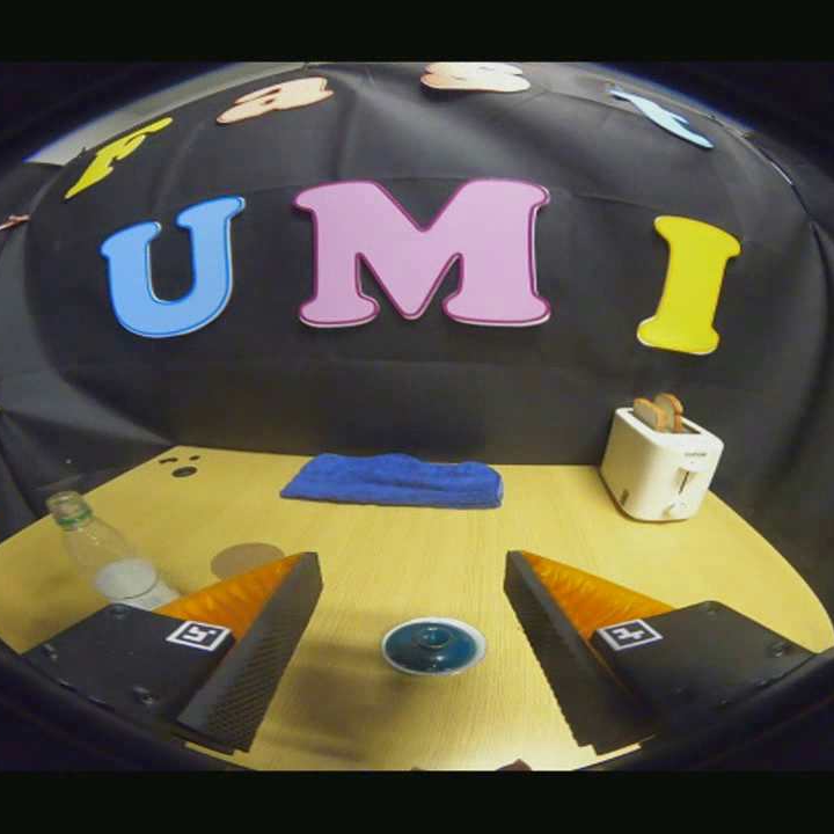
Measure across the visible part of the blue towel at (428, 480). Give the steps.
Physical size ≈ 34.9 cm
Opposite edges: (296, 474), (501, 484)
Size in pixels = sqrt((501 - 296)^2 + (484 - 474)^2) = 205 px
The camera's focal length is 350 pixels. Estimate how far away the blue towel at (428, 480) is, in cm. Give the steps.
Distance = focal length * physical size / size in pixels = 350 * 34.9 / 205 = 59.6 cm
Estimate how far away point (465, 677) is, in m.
0.246
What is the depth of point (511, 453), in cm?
60.3
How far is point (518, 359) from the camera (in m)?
0.498
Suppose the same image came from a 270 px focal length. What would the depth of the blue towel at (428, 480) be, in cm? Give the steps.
Distance = focal length * physical size / size in pixels = 270 * 34.9 / 205 = 46.0 cm
